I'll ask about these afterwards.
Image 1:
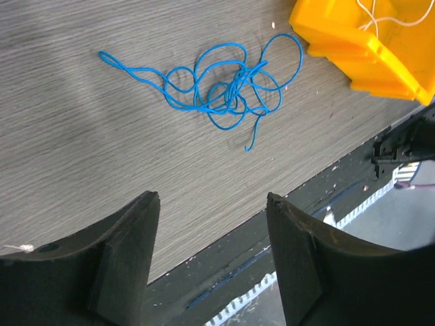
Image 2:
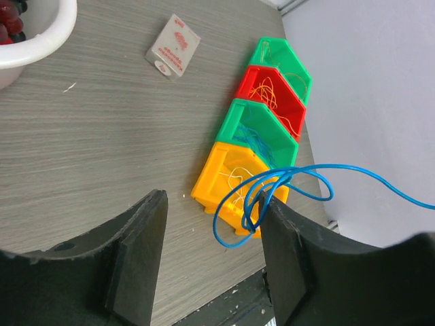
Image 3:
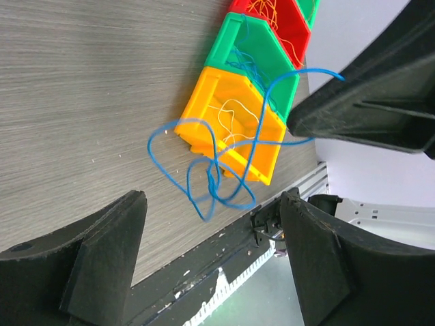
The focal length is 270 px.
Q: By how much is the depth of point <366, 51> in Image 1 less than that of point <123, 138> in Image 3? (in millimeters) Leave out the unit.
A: 132
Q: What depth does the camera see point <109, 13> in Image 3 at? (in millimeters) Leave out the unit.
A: 331
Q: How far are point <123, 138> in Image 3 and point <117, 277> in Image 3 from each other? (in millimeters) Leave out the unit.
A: 265
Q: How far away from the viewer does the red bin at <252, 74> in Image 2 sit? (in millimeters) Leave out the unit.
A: 608
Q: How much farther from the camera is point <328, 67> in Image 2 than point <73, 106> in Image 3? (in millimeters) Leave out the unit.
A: 515
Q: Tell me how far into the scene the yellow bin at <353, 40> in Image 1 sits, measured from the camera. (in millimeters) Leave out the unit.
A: 208
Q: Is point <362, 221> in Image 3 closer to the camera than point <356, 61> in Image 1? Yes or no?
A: no
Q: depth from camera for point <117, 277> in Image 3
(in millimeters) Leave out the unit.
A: 105
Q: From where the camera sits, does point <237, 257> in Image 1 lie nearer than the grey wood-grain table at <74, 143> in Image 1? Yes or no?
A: no
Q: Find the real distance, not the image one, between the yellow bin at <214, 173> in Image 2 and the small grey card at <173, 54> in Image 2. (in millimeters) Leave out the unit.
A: 224
